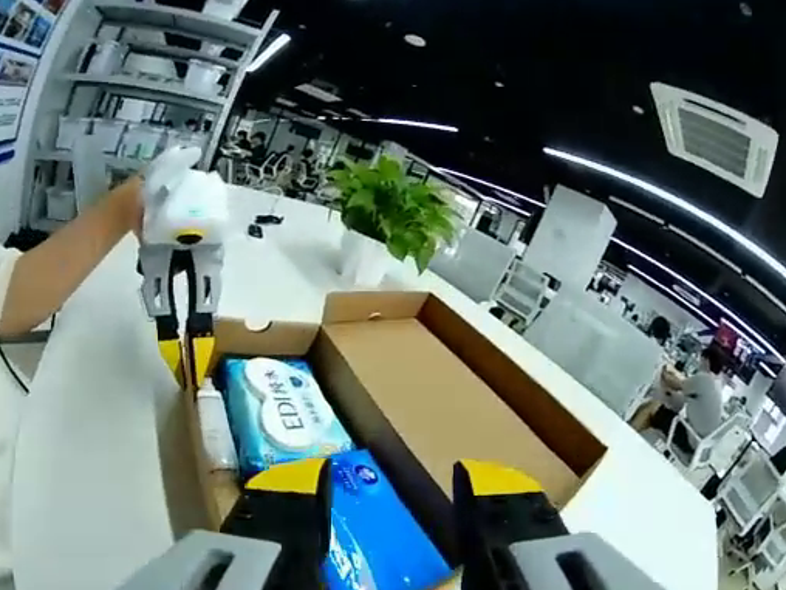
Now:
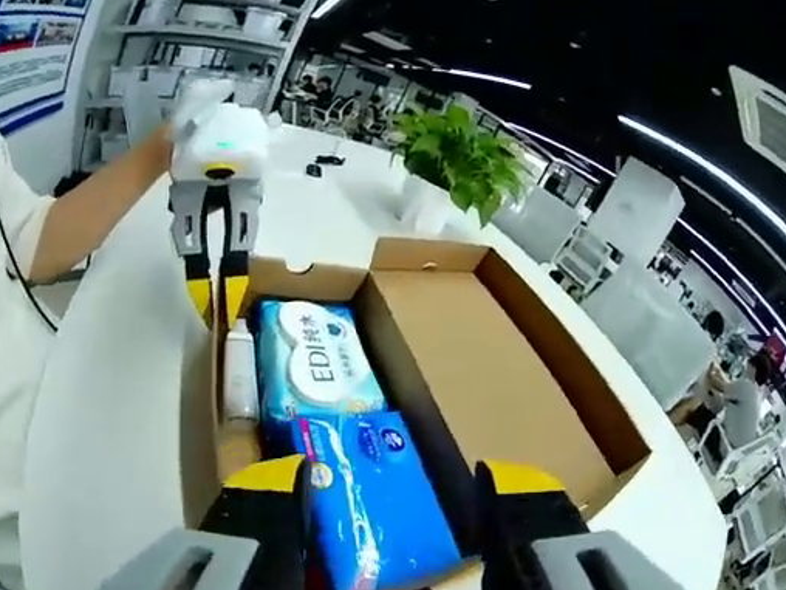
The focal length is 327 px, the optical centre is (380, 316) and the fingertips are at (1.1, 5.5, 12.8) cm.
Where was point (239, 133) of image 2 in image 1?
[206, 201]
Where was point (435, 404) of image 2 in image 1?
[400, 439]
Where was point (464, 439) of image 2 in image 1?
[432, 465]
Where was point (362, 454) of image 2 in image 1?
[341, 489]
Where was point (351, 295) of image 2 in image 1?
[307, 349]
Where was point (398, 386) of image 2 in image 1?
[362, 427]
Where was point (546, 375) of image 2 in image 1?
[501, 404]
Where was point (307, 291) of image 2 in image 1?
[266, 348]
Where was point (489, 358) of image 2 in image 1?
[442, 393]
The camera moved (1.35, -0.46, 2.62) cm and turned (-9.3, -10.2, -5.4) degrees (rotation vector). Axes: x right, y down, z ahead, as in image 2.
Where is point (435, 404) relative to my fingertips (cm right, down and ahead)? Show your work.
In image 1: (400, 439)
Lens distortion: too large to triangulate
Estimated depth ≈ 23.6 cm
Right of the camera ≈ 4.1 cm
Down from the camera ≈ 6.6 cm
Offset = (right, down, depth) - fingertips = (4.1, 6.6, 23.6) - (1.1, 5.5, 12.8) = (3.0, 1.1, 10.8) cm
Between the fingers? no
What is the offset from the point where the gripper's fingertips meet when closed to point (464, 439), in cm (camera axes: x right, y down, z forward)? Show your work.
In image 1: (432, 465)
Lens distortion: too large to triangulate
Estimated depth ≈ 21.6 cm
Right of the camera ≈ 6.0 cm
Down from the camera ≈ 8.8 cm
Offset = (right, down, depth) - fingertips = (6.0, 8.8, 21.6) - (1.1, 5.5, 12.8) = (4.9, 3.3, 8.8) cm
Between the fingers? no
